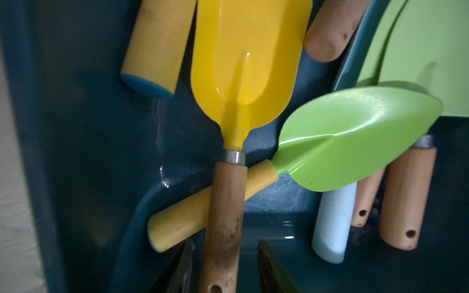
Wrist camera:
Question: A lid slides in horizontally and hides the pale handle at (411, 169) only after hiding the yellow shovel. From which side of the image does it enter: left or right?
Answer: left

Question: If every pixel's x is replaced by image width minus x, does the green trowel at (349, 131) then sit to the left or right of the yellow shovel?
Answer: left

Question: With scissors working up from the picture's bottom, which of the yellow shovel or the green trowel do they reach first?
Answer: the green trowel

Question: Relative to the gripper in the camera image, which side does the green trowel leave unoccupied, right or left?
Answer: left

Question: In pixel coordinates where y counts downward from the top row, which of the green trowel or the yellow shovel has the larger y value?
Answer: the green trowel

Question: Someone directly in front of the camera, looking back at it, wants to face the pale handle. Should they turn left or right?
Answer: left

